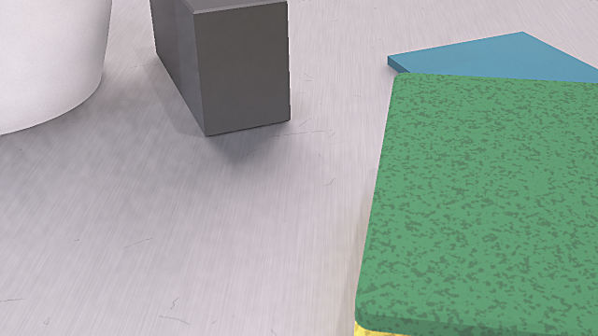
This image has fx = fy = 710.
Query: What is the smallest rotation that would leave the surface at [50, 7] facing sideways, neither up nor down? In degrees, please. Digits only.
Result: 12
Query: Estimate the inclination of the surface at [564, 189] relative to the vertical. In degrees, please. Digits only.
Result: 90
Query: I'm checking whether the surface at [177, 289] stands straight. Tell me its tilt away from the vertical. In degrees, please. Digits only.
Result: 90
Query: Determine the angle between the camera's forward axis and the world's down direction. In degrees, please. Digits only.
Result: 59
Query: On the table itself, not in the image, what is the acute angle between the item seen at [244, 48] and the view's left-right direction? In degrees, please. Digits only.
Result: 69
